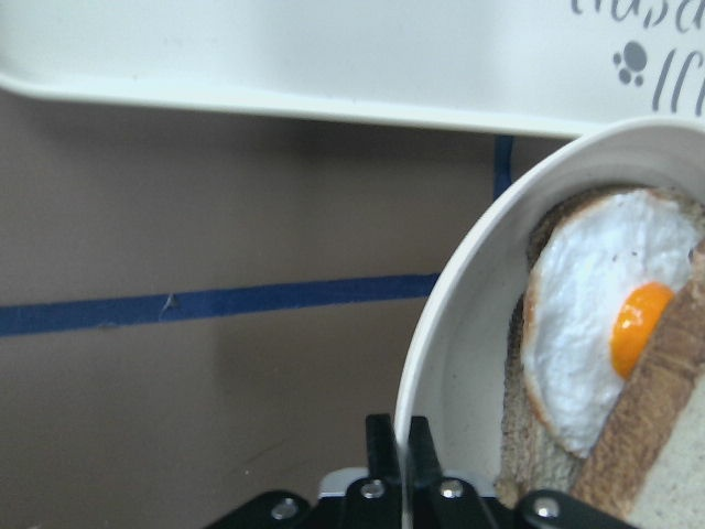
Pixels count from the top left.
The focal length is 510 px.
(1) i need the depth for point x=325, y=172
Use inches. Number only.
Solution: 8.0
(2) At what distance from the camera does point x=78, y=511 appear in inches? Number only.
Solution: 7.2
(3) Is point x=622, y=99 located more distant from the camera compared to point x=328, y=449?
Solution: Yes.
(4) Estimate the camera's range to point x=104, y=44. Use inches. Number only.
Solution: 6.7
